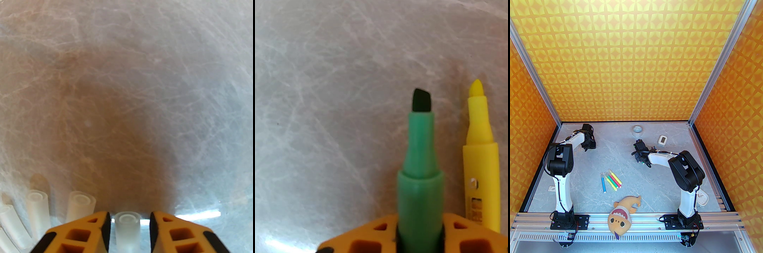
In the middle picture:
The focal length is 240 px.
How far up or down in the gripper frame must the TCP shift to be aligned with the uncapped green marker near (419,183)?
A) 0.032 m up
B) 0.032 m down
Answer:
A) 0.032 m up
